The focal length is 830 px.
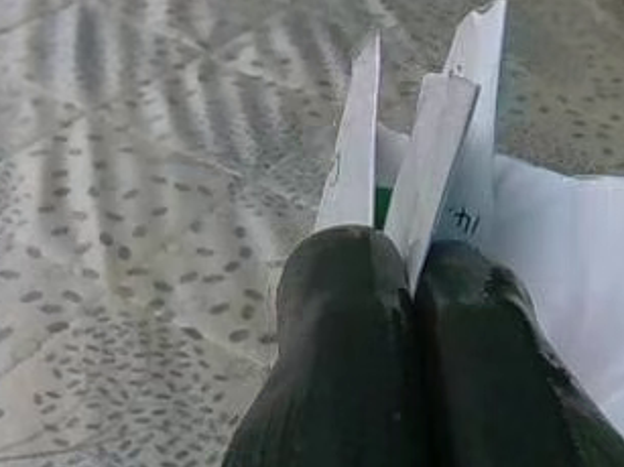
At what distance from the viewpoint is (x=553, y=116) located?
1.683 feet

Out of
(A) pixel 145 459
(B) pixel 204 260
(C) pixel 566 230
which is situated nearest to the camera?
(C) pixel 566 230

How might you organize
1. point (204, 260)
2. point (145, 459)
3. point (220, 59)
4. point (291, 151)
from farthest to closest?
1. point (220, 59)
2. point (291, 151)
3. point (204, 260)
4. point (145, 459)

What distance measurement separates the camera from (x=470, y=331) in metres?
0.07

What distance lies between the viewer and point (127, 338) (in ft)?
1.08

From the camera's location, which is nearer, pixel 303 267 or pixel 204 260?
pixel 303 267

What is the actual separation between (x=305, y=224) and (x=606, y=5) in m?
0.42

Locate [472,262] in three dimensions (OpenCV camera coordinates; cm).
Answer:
(1.9, 0.3, 9.6)

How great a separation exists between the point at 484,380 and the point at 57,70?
1.482 feet

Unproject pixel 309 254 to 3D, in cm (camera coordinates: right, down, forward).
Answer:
(0.0, 0.3, 9.7)

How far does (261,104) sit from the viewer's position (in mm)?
478

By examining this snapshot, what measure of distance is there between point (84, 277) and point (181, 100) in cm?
15.1

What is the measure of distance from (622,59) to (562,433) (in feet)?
1.94

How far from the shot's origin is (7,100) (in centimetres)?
44.7

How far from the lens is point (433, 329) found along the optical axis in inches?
3.05

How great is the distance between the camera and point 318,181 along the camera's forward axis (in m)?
0.43

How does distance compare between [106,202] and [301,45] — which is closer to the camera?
[106,202]

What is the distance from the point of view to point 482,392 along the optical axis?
67 mm

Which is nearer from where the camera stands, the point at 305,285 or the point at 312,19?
the point at 305,285

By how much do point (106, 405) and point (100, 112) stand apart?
0.20 meters

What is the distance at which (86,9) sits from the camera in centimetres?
53.9

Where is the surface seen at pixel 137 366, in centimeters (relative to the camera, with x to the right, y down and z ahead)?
(-6.7, 5.1, 31.8)

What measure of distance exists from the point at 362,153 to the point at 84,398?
7.95 inches
